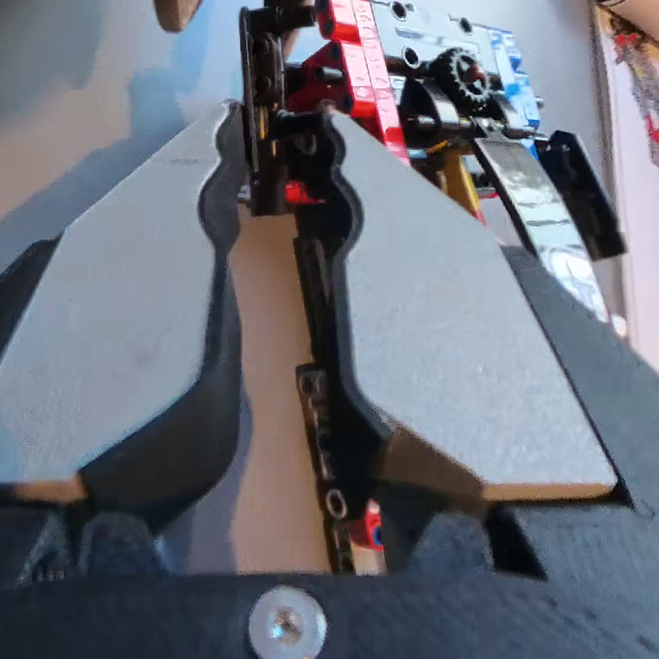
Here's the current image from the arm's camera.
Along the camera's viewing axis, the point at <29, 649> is 5.4 cm out.
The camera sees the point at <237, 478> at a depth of 19.0 cm.
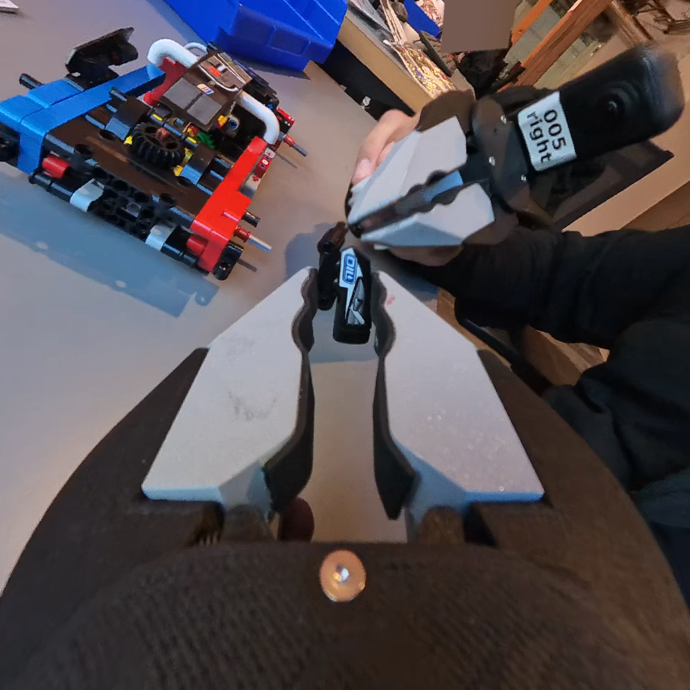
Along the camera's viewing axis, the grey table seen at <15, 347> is 13.5 cm out.
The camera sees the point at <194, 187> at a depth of 16.6 cm.
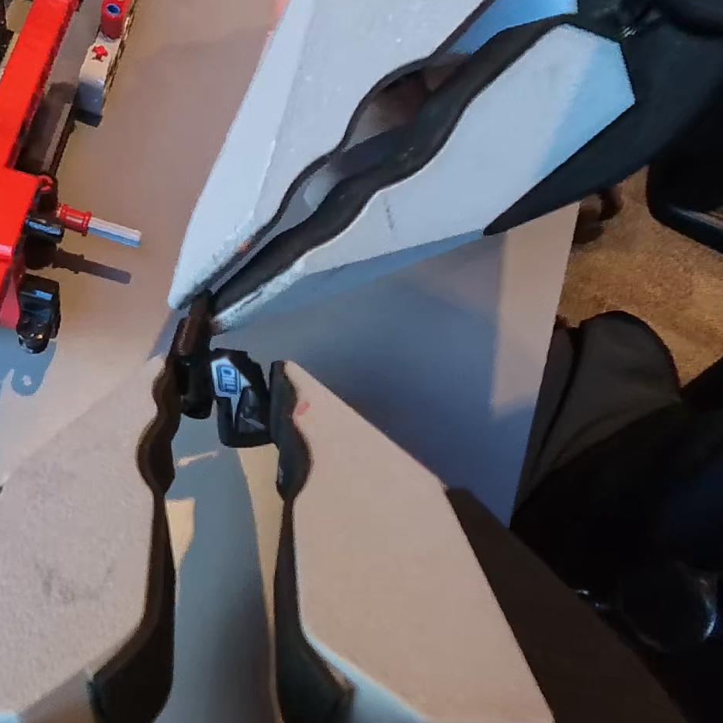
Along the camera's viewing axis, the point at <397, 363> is 21.8 cm out.
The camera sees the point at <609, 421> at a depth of 37.0 cm.
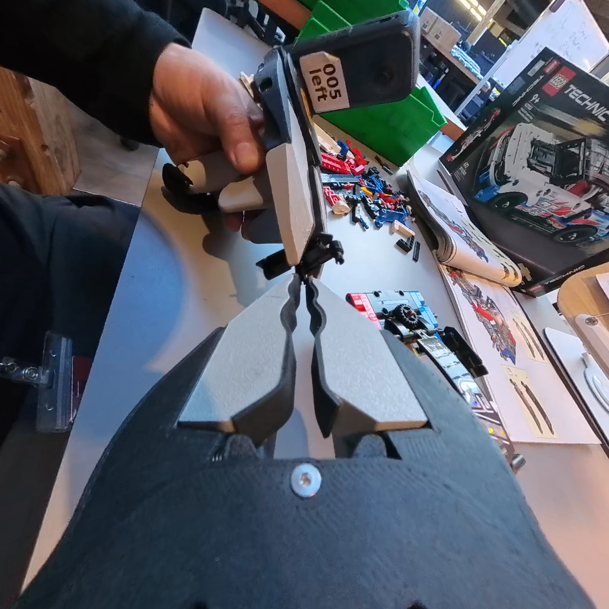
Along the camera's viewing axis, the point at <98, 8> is 15.9 cm out.
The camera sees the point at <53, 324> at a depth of 22.0 cm.
